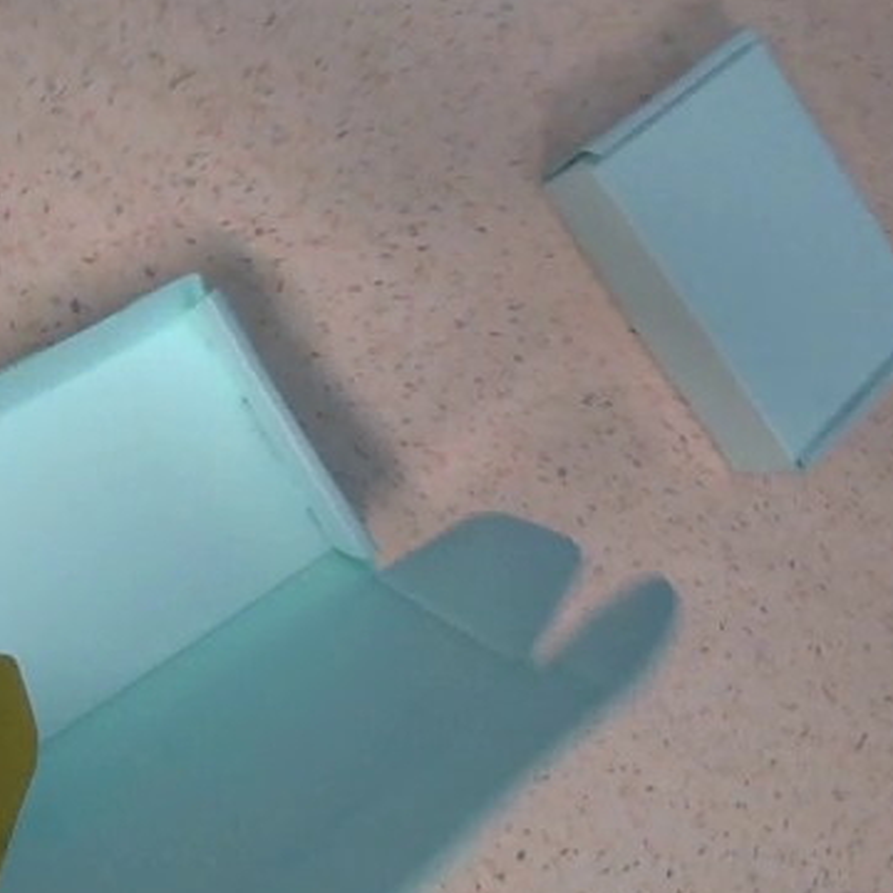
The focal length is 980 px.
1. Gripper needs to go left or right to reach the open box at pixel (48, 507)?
Left
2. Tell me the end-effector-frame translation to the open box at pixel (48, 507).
Left by 5.8 inches; down by 4.5 inches; forward by 7.4 inches
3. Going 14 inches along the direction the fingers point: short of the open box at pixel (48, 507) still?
Nope
